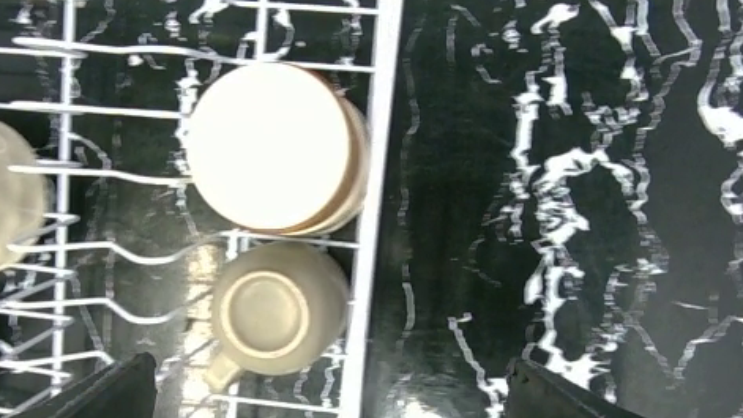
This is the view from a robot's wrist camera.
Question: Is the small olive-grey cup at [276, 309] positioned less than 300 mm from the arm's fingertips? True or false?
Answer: true

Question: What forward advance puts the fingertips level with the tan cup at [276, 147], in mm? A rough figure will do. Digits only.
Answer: 115

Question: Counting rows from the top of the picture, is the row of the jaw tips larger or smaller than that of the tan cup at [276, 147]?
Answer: larger

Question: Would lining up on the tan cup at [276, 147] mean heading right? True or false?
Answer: false

